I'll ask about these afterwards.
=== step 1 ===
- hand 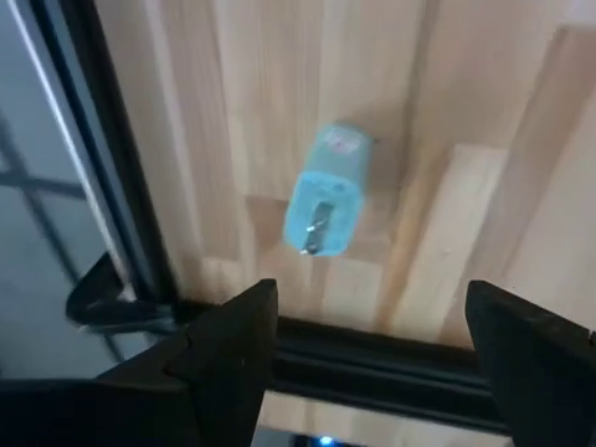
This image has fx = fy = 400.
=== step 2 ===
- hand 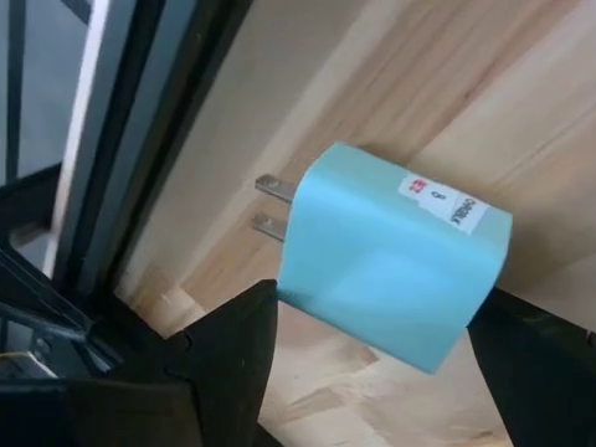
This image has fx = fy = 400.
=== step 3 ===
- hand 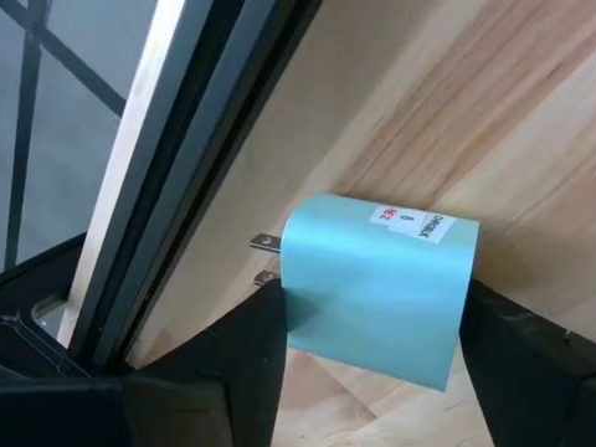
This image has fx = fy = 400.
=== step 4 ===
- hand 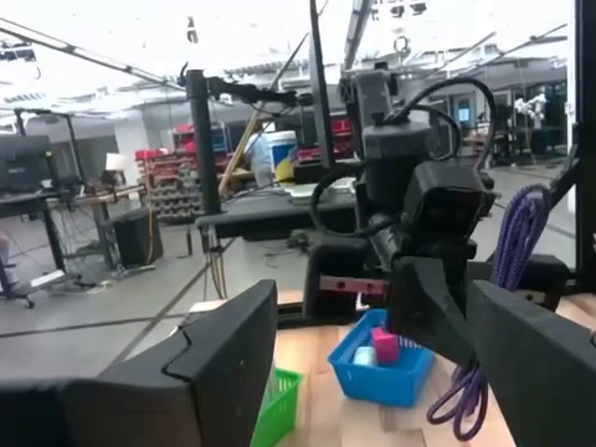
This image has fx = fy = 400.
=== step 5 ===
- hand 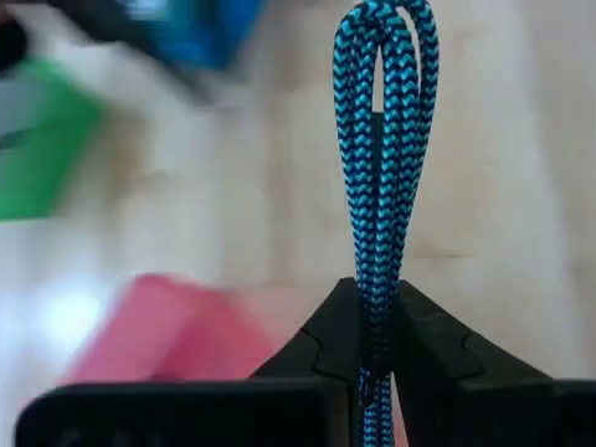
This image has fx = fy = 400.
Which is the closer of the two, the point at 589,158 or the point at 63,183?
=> point at 589,158
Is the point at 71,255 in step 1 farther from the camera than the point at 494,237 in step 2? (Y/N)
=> Y
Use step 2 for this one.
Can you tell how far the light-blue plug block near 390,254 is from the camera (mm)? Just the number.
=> 83
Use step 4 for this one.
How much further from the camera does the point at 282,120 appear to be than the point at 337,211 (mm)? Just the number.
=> 422
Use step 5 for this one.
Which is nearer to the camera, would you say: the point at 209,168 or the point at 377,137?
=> point at 377,137
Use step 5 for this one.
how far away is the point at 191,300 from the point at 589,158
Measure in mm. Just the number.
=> 287
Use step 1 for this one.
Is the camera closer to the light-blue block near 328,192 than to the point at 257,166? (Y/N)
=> Y
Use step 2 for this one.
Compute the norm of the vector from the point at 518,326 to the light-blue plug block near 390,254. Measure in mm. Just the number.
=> 29
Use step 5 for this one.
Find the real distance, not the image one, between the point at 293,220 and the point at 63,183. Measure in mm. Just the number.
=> 232
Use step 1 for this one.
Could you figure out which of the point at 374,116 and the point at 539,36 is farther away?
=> point at 374,116
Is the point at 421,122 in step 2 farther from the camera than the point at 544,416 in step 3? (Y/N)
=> Y
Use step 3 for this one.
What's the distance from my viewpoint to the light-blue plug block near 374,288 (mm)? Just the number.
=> 93
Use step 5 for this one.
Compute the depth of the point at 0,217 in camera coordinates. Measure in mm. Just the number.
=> 373
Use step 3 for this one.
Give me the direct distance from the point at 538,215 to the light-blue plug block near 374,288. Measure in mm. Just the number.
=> 41
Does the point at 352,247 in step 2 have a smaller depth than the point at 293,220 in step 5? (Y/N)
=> Y
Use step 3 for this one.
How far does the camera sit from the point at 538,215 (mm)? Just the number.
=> 86
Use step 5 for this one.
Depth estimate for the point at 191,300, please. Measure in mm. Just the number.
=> 312
